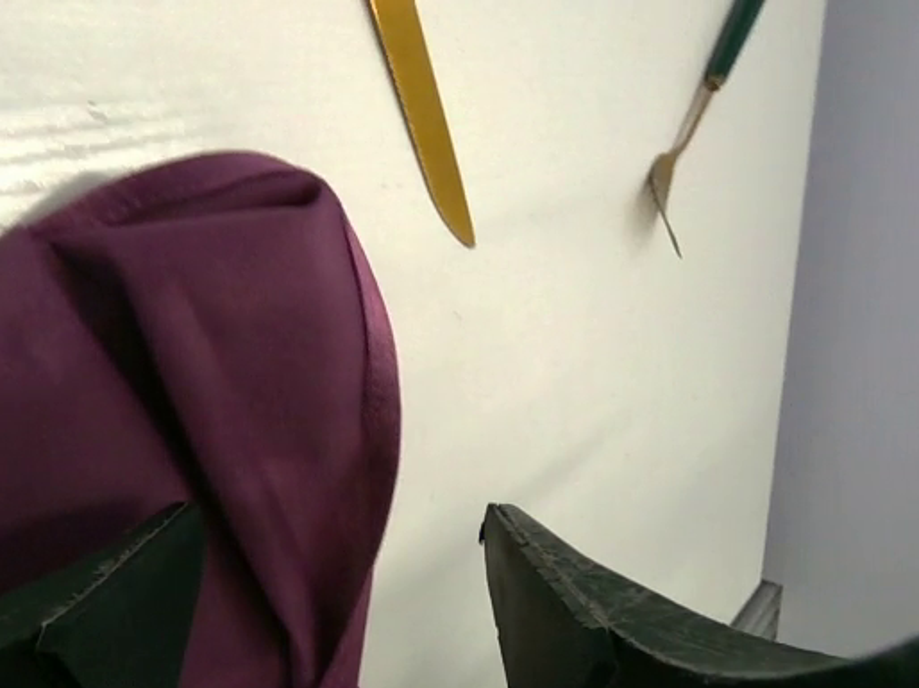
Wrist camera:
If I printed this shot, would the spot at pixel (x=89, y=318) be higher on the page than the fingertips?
Yes
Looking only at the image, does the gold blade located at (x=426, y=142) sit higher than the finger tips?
Yes
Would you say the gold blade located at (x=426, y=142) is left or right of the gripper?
Right
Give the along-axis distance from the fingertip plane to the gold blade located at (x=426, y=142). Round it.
Around 13 centimeters
